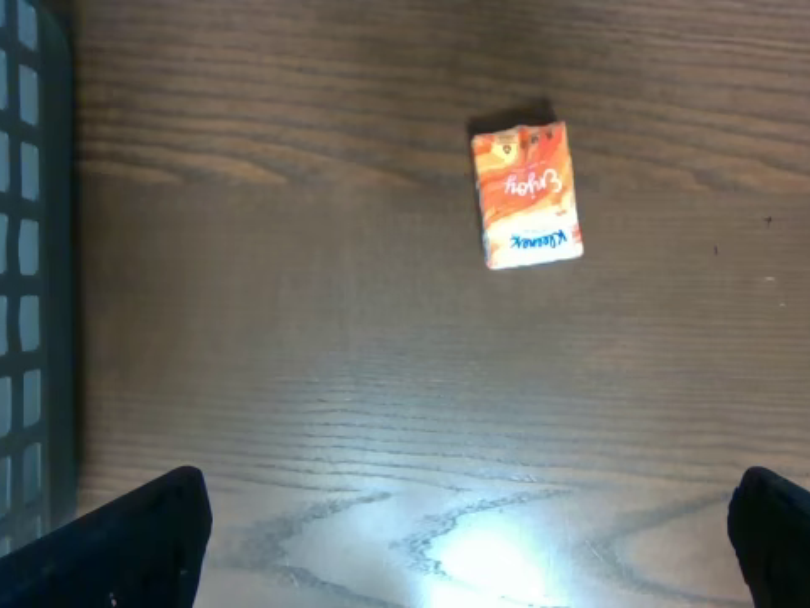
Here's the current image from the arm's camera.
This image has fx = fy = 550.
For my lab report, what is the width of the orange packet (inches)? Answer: 2.0 inches
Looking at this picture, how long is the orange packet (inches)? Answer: 2.9 inches
